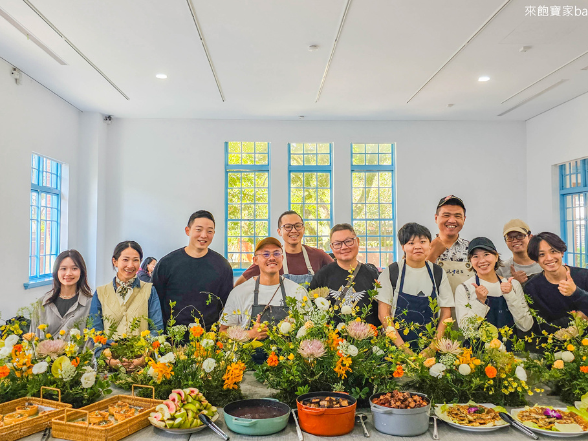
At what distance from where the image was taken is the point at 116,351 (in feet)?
7.25

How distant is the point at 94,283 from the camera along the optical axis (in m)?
7.87

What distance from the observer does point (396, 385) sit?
2.06 metres

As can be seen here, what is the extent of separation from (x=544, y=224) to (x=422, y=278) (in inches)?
242

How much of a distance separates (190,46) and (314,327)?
3.97m

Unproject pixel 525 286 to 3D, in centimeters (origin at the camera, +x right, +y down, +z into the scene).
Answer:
(133, 38, 285)

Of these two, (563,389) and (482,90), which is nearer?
(563,389)

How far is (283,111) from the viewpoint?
773cm

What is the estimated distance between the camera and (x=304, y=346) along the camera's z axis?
6.55 ft

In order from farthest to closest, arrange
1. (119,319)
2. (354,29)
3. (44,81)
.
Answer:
(44,81) > (354,29) > (119,319)

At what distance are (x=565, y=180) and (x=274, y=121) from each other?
15.4 ft

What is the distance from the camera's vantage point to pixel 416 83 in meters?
6.31

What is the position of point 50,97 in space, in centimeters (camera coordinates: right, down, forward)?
(-330, -168, 671)

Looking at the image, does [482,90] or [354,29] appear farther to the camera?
[482,90]

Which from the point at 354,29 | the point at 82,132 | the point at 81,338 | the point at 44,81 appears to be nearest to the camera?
the point at 81,338

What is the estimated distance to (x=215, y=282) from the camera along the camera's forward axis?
341cm

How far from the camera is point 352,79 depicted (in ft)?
20.2

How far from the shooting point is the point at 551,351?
8.00 ft

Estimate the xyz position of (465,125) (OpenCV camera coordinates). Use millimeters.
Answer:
(2937, -1636, 8444)

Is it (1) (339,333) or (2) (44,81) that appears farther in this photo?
(2) (44,81)

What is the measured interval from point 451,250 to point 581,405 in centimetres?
159

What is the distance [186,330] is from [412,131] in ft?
22.4

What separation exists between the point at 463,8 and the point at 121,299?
365 cm
